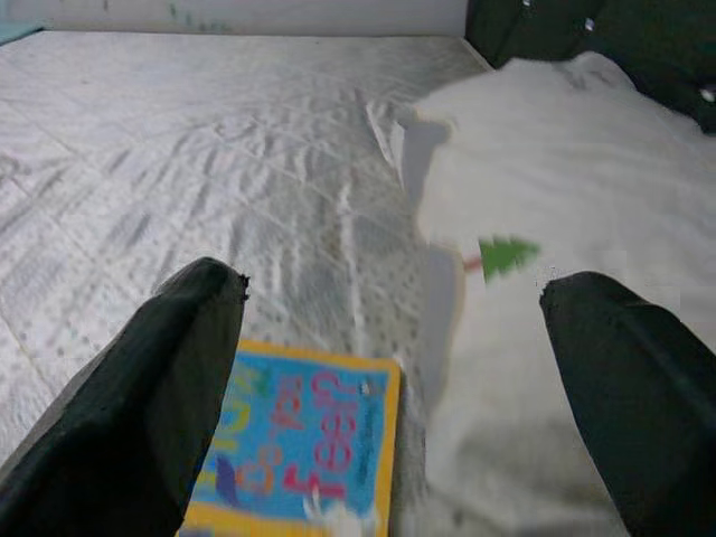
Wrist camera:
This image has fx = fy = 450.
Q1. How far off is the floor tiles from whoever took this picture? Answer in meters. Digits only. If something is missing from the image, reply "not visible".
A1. not visible

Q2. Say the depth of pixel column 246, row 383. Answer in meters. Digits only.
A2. 0.380

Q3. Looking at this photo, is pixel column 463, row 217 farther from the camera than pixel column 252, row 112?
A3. No.

